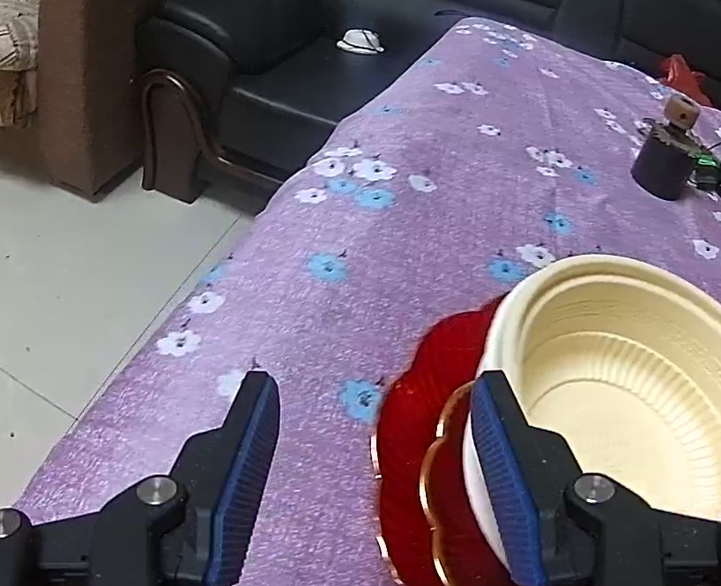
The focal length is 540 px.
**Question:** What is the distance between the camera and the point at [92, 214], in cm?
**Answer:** 137.9 centimeters

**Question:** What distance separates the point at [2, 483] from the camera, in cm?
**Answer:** 85.6 centimeters

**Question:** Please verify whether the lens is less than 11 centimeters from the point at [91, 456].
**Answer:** no

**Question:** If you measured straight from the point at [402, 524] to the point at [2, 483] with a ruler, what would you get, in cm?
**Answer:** 103.5 centimeters

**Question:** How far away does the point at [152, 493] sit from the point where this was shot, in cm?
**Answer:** 8.1 centimeters

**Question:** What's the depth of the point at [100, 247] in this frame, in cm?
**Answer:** 131.6 centimeters

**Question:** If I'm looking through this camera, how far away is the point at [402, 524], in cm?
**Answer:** 18.1 centimeters

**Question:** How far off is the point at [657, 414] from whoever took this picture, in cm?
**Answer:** 21.7 centimeters

